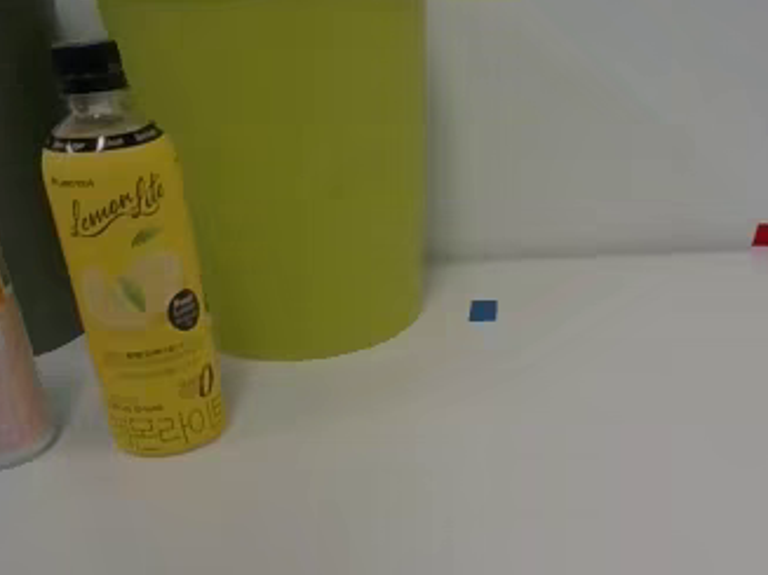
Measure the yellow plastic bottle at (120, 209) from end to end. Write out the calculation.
Real span: about 20.4 cm
Edge pixels: (79, 45), (180, 450)
Apparent span = sqrt((180 - 79)^2 + (450 - 45)^2) = 417 px
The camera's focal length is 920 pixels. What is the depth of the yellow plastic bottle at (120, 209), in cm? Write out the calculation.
Depth = focal length * real span / apparent span = 920 * 20.4 / 417 = 45.0 cm
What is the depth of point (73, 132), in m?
0.42
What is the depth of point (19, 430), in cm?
48.8
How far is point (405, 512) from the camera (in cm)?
44.2
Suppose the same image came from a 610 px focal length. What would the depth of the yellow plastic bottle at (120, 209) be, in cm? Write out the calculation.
Depth = focal length * real span / apparent span = 610 * 20.4 / 417 = 29.8 cm
